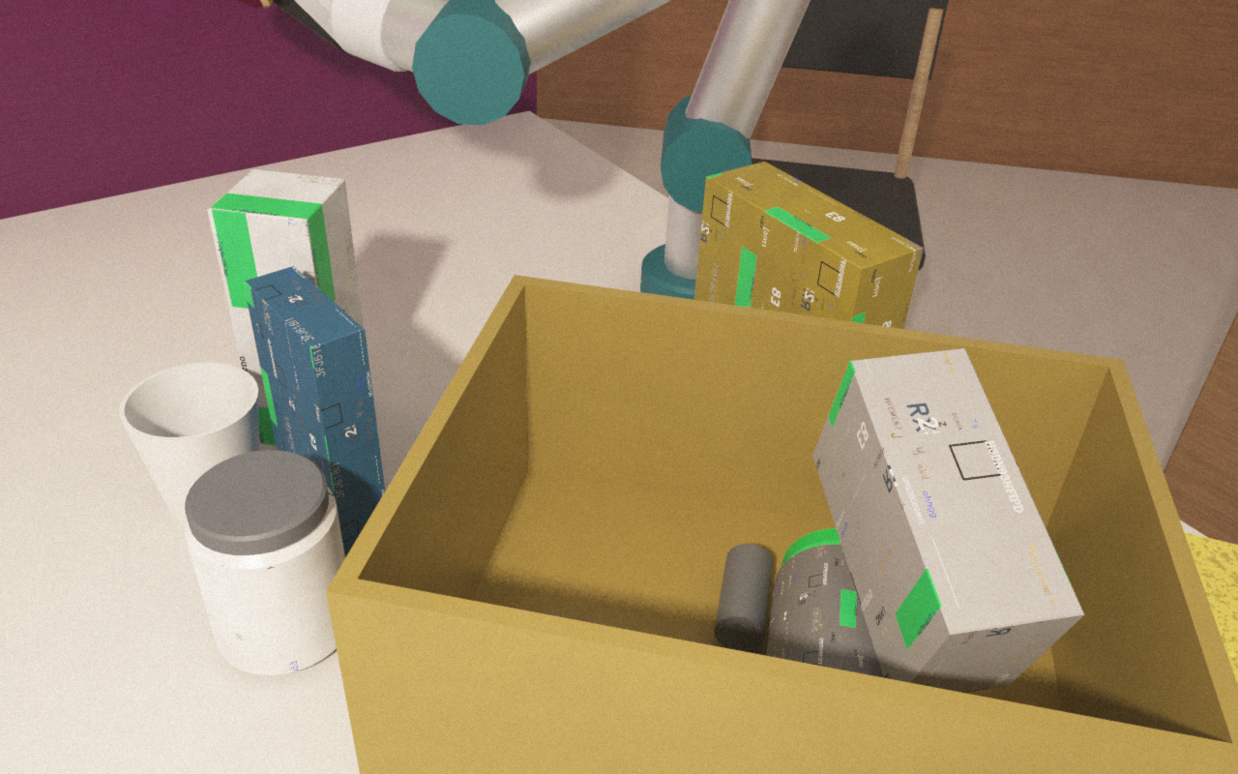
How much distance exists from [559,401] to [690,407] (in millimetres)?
96

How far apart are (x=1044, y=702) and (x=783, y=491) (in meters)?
0.219

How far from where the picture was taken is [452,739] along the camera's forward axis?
50.9 centimetres

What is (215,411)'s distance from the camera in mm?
755

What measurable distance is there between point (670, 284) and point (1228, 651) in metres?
0.540

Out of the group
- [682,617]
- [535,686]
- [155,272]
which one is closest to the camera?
[535,686]

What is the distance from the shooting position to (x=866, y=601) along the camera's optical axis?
1.828 ft

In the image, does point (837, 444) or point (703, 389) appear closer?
point (837, 444)

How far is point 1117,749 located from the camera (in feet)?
1.364

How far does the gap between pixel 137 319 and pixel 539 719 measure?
65.8 cm

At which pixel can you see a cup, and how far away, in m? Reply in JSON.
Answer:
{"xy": [188, 414], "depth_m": 0.749}

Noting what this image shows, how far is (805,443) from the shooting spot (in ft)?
2.362

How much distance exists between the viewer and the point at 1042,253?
2.974 metres

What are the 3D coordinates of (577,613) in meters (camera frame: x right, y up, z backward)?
(-0.027, -0.150, -0.675)

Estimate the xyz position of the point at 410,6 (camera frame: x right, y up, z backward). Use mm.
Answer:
(-156, 285, -763)

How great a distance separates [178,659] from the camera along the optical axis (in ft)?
2.093

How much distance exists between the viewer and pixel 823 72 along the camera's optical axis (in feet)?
11.191

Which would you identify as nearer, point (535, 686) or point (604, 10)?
point (535, 686)
